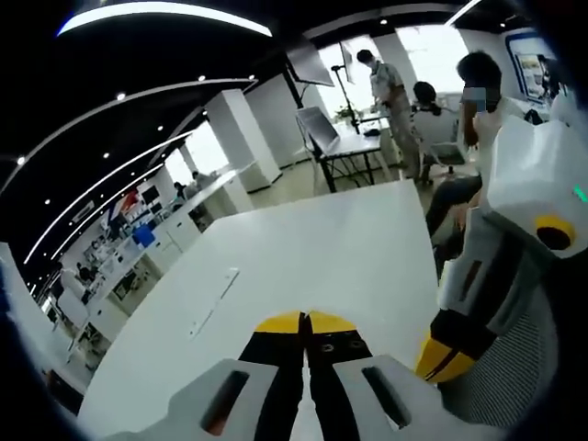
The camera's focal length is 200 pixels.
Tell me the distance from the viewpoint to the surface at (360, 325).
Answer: Maybe 309 mm.
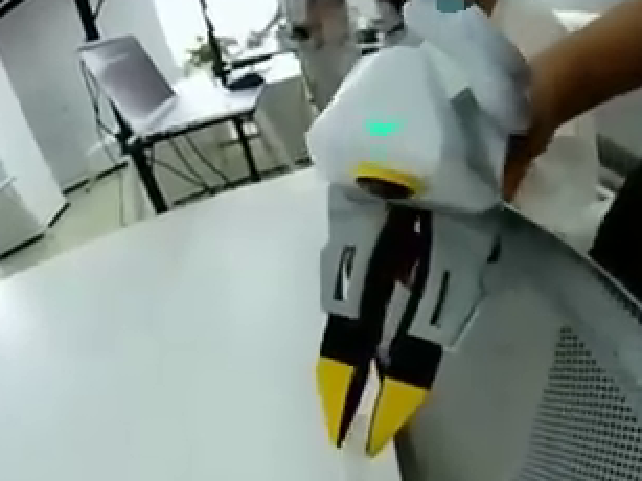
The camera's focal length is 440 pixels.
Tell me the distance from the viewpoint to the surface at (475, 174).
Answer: Maybe 146 mm.
